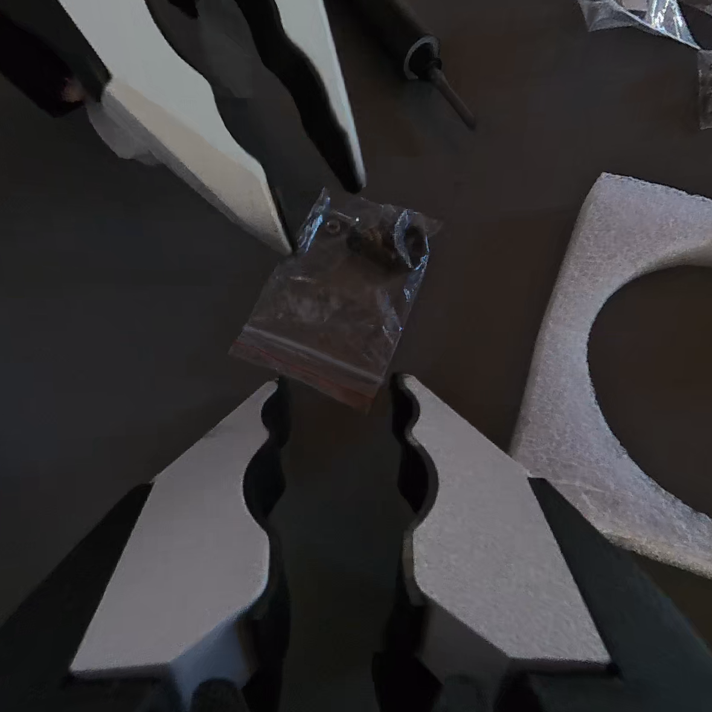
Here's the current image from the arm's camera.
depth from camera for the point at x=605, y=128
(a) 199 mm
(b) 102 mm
(a) 199 mm
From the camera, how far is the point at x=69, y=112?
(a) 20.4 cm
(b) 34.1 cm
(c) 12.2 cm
(a) 20.4 cm
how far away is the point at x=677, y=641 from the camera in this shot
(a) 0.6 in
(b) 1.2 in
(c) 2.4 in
(c) 2.4 in
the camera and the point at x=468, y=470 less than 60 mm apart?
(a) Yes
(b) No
(b) No
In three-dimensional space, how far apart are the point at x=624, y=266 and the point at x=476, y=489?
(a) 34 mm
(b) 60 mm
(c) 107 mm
(c) 107 mm
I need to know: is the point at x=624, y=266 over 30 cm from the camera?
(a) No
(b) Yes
(a) No
